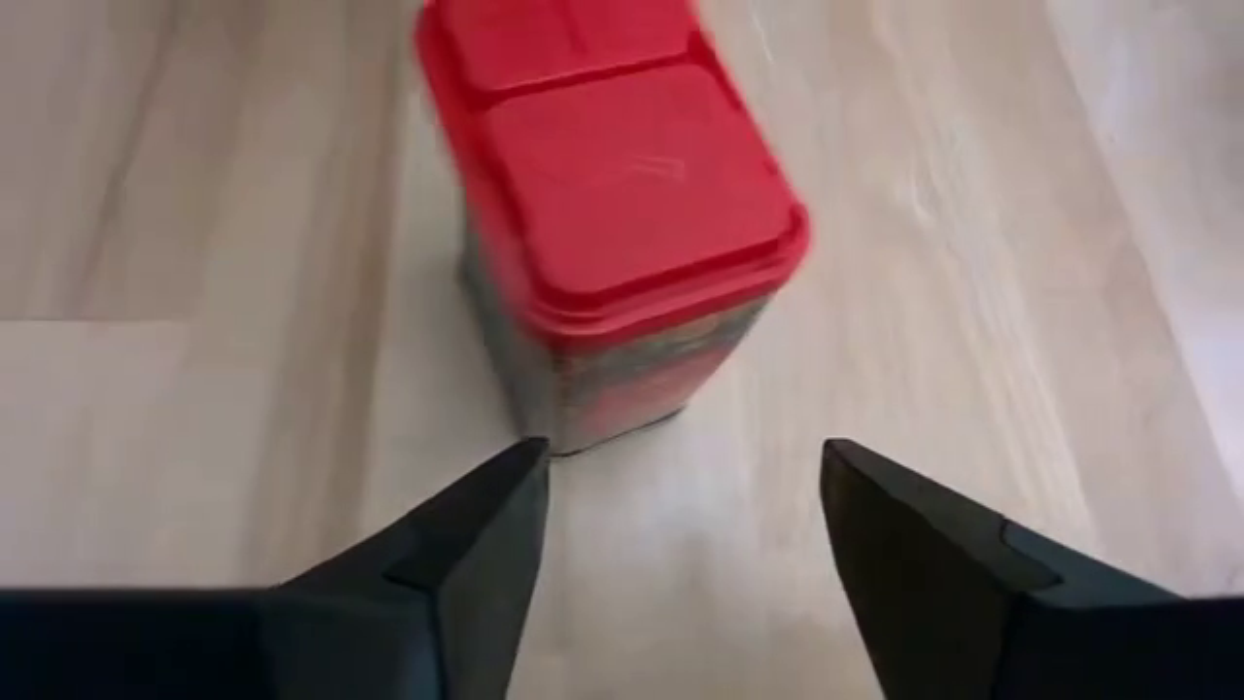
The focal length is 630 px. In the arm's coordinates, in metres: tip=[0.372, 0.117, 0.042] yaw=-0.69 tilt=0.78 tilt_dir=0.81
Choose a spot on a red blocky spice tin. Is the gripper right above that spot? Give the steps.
Red blocky spice tin: pixel (636, 232)
Going straight down, the gripper lands at: (654, 511)
Error right in the image ≈ -0.011 m
Error up in the image ≈ 0.022 m
Image right, in the arm's axes = (cos(yaw), sin(yaw)) = (cos(-0.69), sin(-0.69)) = (0.771, -0.637)
Image up, in the arm's axes = (-sin(yaw), cos(yaw)) = (0.637, 0.771)
Move = error right × image right + error up × image up = -0.011 × (0.771, -0.637) + 0.022 × (0.637, 0.771) = (0.006, 0.024) m
New position = tip + move = (0.372, 0.117) + (0.006, 0.024) = (0.378, 0.141) m
Distance to move = √(0.006² + 0.024²) = 0.025 m
Lined up (within 0.02 m)? 0.025 ≥ 0.02, so no
